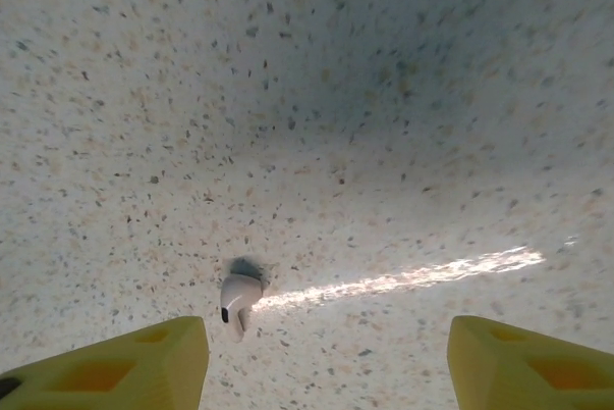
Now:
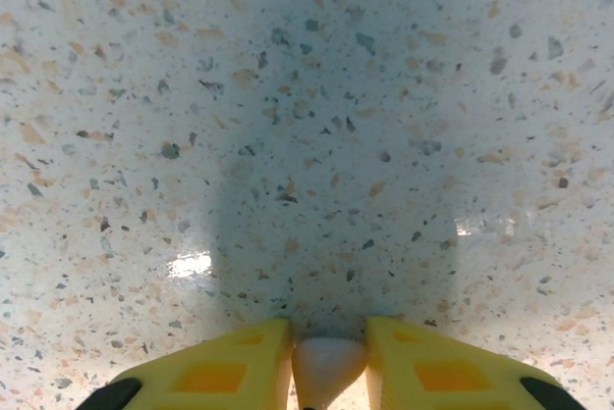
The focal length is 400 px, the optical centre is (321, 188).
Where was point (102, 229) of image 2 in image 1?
[127, 222]
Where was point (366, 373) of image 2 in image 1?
[262, 299]
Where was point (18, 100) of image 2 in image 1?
[90, 161]
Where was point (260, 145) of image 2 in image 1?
[192, 173]
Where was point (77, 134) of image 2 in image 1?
[114, 175]
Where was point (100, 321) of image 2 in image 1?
[130, 273]
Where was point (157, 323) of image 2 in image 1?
[156, 273]
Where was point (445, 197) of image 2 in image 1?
[283, 193]
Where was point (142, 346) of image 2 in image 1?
[150, 287]
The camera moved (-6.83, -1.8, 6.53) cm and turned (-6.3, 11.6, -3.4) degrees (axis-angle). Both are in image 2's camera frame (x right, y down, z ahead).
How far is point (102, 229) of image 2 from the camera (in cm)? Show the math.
Same point in image 1: (127, 222)
Lens distortion: small
With the camera's turn undone = (127, 222) rotated by (6.3, -11.6, 3.4) degrees = (14, 164)
Shift in x = 14 - 102 = -88 px
Pixels from centre = 14 - 321 = -307 px
Depth = (focal length · move right - pixels from centre · move ahead) / shift = (400 · (-6.83) - (-307) · 6.53) / (-88) = (-2732 - (-2004.71)) / (-88) = -727.29 / (-88) = 8.3 cm
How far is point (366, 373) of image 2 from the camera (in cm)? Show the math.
Same point in image 1: (262, 299)
Lens distortion: small
With the camera's turn undone = (262, 299) rotated by (6.3, -11.6, 3.4) degrees = (172, 251)
Shift in x = 172 - 366 = -194 px
Pixels from centre = 172 - 321 = -149 px
Depth = (focal length · move right - pixels from centre · move ahead) / shift = (400 · (-6.83) - (-149) · 6.53) / (-194) = (-2732 - (-972.97)) / (-194) = -1759.03 / (-194) = 9.1 cm
